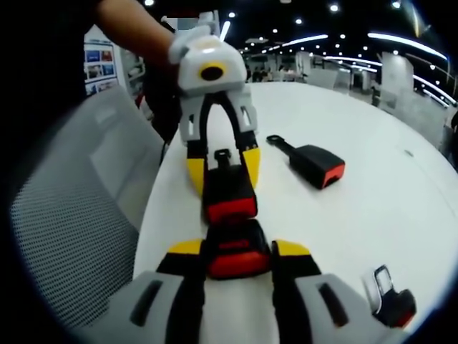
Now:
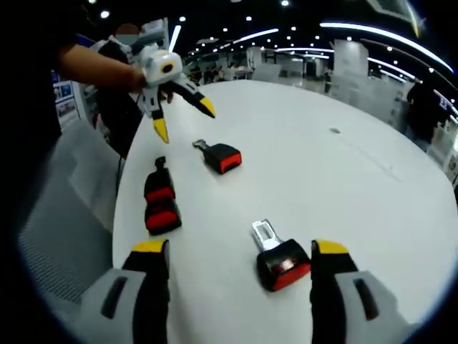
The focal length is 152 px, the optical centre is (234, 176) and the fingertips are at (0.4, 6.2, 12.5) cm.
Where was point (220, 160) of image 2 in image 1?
[325, 171]
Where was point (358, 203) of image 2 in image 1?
out of view
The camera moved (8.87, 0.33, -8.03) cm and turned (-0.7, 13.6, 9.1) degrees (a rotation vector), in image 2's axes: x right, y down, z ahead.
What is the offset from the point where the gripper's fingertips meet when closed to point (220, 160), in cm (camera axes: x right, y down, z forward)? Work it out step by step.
Match in image 1: (325, 171)
Lens distortion: too large to triangulate
Estimated depth ≈ 25.7 cm
Right of the camera = (x − centre x) × depth ÷ focal length = (220 − 234) × 25.7 ÷ 152 = -2.4 cm
Down from the camera = (y − centre y) × depth ÷ focal length = (160 − 176) × 25.7 ÷ 152 = -2.7 cm
Offset = (right, down, depth) − fingertips = (-2.4, -2.7, 25.7) − (0.4, 6.2, 12.5) = (-2.8, -8.9, 13.2) cm
Between the fingers? no
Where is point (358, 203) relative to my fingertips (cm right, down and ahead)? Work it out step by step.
Match in image 1: out of view, so can't triangulate
Estimated depth ≈ 19.2 cm
Right of the camera ≈ 21.4 cm
Down from the camera ≈ 4.5 cm
Offset = (right, down, depth) − fingertips = (21.4, 4.5, 19.2) − (0.4, 6.2, 12.5) = (21.0, -1.7, 6.7) cm
Between the fingers? no
